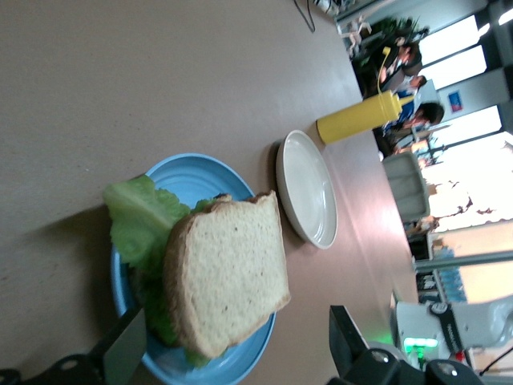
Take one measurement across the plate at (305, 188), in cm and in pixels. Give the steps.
True size ≈ 19.4 cm
Edge pixels: (291, 133), (320, 248)
Size in pixels = sqrt((320 - 291)^2 + (248 - 133)^2) = 119 px
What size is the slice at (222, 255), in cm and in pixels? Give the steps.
True size ≈ 10.3 cm
Edge pixels: (212, 205), (240, 341)
Size in pixels = sqrt((240 - 212)^2 + (341 - 205)^2) = 139 px
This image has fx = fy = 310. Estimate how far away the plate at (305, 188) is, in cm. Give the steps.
Depth = focal length * true size / size in pixels = 310 * 19.4 / 119 = 50.5 cm
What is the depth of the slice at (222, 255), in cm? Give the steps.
Depth = focal length * true size / size in pixels = 310 * 10.3 / 139 = 23.0 cm
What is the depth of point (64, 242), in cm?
19.4
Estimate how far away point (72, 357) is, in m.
0.105
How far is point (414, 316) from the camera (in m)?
0.853
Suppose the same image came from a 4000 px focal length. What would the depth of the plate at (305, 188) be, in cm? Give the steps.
Depth = focal length * true size / size in pixels = 4000 * 19.4 / 119 = 652.1 cm
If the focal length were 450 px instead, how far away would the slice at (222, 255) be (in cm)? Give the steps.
Depth = focal length * true size / size in pixels = 450 * 10.3 / 139 = 33.3 cm
